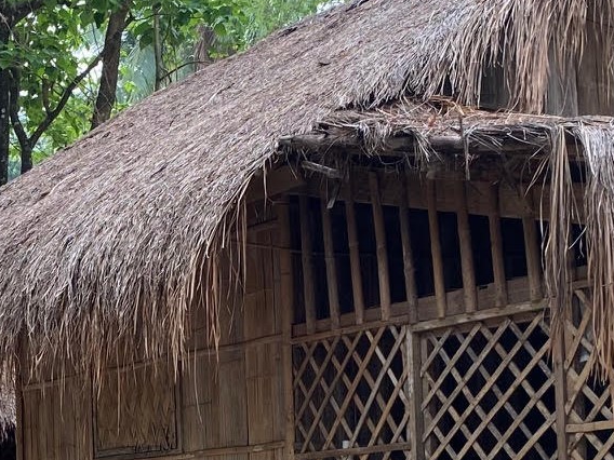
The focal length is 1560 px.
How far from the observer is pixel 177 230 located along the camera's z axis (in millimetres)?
6805

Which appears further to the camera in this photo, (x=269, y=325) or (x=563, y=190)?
(x=269, y=325)

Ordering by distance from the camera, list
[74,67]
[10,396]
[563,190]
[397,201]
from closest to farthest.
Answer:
[563,190] → [397,201] → [10,396] → [74,67]

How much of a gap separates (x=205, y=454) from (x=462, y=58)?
8.15ft

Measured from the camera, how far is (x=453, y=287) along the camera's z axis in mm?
7558

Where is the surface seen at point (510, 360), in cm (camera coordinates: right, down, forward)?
(86, 56, 692)

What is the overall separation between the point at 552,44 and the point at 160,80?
9.25m

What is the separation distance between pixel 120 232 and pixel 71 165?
120 inches

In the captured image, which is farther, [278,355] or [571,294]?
[278,355]

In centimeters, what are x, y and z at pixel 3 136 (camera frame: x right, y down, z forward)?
(-324, -102, 1660)

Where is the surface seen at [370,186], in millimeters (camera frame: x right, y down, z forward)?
(282, -200, 7390)

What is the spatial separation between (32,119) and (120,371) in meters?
9.12

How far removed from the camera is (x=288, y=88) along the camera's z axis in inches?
339

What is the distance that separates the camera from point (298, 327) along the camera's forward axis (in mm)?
7962

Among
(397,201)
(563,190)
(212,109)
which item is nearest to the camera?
(563,190)

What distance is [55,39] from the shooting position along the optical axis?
1597cm

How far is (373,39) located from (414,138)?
230 cm

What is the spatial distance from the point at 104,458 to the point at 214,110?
85.1 inches

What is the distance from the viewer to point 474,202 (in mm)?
7114

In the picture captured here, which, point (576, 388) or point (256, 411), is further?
point (256, 411)

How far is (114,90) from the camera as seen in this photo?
16.6 m

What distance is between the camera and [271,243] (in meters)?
8.03

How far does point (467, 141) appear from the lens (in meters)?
6.31
